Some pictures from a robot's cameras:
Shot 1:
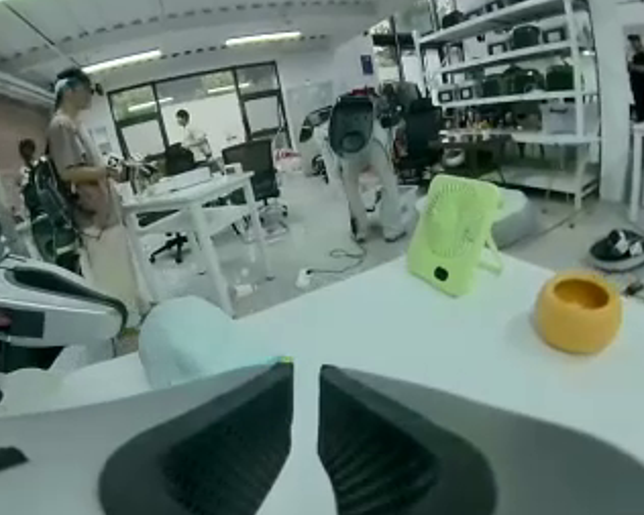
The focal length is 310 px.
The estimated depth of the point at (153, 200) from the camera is 1.62 meters.
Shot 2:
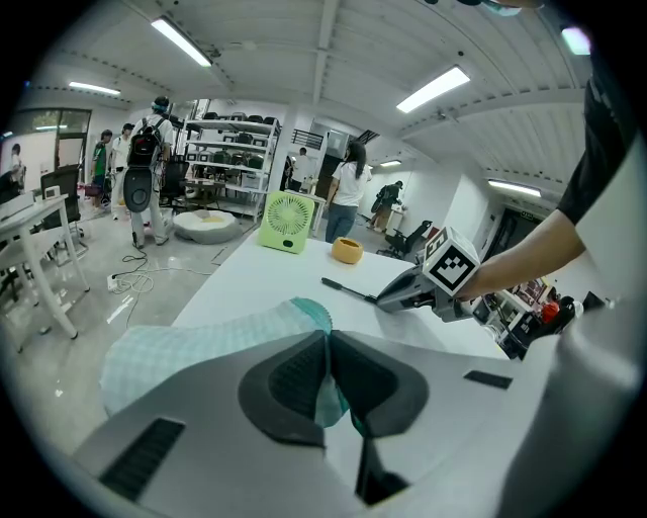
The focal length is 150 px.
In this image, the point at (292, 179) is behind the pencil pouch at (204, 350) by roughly 3.26 meters.
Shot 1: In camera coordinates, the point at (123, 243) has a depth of 1.54 meters.
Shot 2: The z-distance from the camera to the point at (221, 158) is 2.28 meters.
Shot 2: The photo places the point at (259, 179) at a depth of 2.56 meters.
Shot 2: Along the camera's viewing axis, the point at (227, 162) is 2.38 meters out.
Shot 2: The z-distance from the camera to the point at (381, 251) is 3.30 meters.
